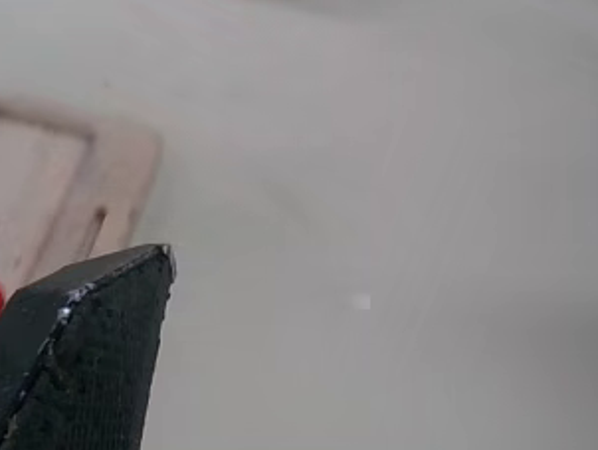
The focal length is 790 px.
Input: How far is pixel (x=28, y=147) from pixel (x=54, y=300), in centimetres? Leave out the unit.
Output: 15.2
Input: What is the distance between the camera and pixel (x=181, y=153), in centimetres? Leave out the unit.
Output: 22.8
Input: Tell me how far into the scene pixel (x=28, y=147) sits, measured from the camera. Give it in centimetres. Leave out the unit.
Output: 21.7
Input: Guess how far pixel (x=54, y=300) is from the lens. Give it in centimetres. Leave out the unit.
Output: 7.6
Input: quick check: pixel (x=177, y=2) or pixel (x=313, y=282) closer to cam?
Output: pixel (x=313, y=282)
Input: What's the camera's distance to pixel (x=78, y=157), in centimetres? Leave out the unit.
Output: 21.6
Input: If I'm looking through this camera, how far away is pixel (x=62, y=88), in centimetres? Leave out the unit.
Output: 23.6
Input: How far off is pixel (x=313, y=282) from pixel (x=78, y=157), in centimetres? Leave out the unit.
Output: 7.2
